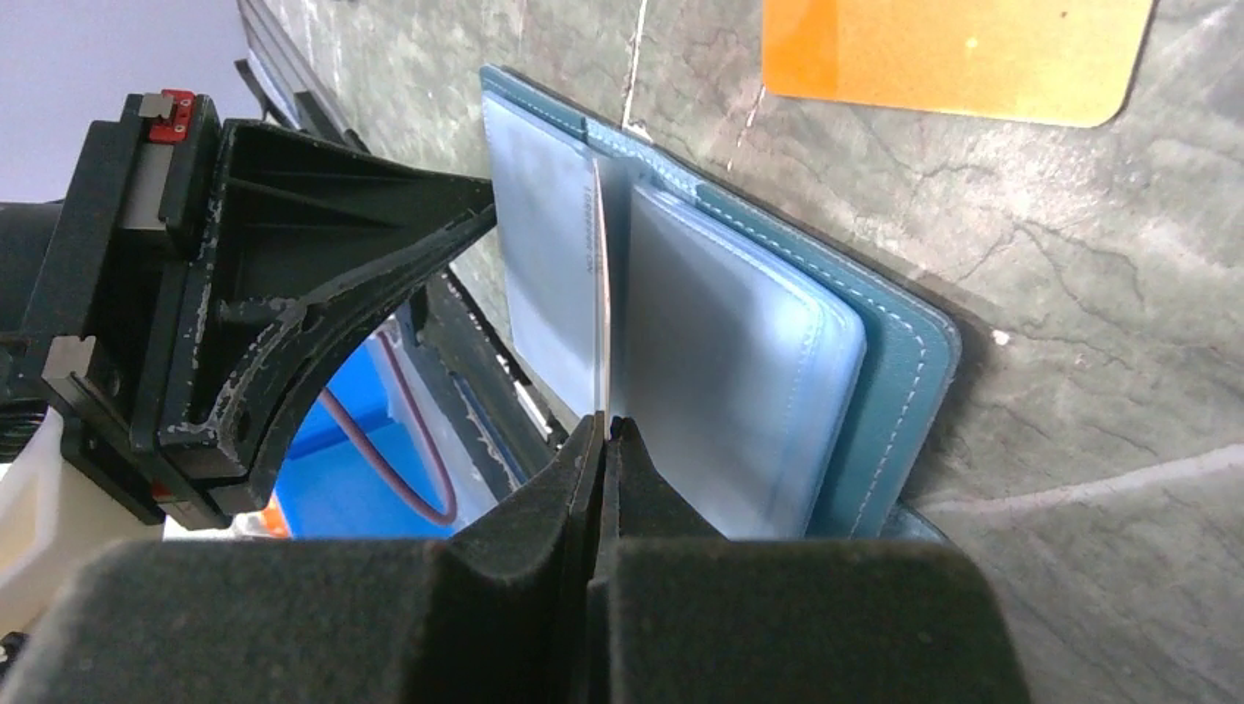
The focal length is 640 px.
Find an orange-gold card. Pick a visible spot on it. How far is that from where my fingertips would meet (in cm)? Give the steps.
Where the fingertips would meet: pixel (608, 429), depth ≈ 14.9 cm
Orange-gold card: pixel (1012, 59), depth ≈ 7.6 cm
Ahead = object depth - fingertip depth = 7.6 - 14.9 = -7.3 cm
Right of the fingertips ≈ 5.2 cm
Down from the fingertips ≈ -5.4 cm
Total distance = √(ahead² + right² + down²) = √((-7.3)² + 5.2² + (-5.4)²) = 10.5 cm
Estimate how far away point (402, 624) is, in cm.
3.1
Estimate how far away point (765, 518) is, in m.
0.14
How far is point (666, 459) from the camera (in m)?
0.17
